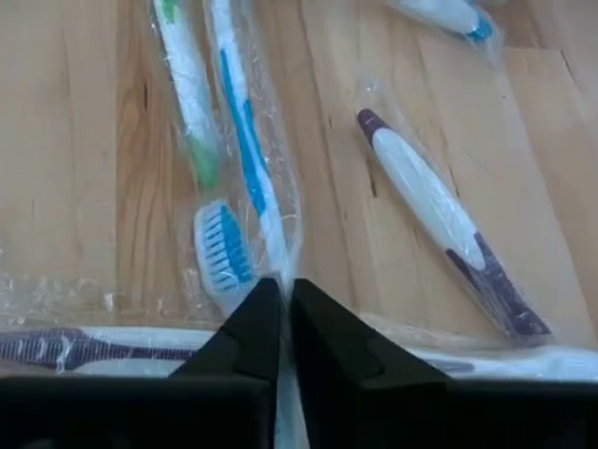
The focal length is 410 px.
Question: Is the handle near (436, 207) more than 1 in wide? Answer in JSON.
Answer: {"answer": false}

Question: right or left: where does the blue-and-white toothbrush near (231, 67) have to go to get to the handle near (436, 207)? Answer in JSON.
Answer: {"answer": "right"}

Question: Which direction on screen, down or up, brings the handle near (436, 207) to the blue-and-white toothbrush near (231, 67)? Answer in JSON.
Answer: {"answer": "up"}

